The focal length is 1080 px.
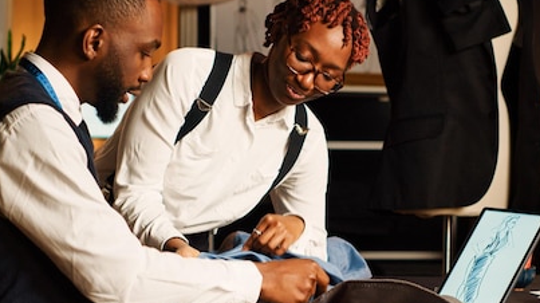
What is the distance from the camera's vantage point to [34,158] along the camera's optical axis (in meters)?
1.47

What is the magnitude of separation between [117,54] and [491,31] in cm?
174

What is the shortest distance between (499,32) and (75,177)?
195 cm

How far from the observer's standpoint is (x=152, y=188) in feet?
7.14

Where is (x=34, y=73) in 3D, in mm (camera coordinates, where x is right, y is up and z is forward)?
(-348, 116, 1609)

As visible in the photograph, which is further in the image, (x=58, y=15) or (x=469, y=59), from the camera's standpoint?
(x=469, y=59)

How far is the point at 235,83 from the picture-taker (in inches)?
90.5

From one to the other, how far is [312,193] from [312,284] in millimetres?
752

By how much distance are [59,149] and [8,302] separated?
8.7 inches

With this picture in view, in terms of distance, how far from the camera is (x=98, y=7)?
5.39 feet

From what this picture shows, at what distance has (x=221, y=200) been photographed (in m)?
2.36

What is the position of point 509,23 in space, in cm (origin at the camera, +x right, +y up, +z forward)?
(71, 38, 321)

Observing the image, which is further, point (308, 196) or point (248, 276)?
point (308, 196)

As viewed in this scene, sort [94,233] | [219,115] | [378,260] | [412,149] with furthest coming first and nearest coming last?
1. [378,260]
2. [412,149]
3. [219,115]
4. [94,233]

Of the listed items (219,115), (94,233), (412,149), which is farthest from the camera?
(412,149)

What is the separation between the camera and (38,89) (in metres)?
1.55

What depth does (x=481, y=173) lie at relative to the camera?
318 centimetres

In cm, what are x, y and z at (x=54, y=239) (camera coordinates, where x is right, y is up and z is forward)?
(-29, -12, 146)

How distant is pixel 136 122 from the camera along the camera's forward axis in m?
2.20

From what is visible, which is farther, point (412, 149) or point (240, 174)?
point (412, 149)

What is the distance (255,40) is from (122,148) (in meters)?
2.62

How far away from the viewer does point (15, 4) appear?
6.00m

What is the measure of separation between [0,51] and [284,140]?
1.79 m
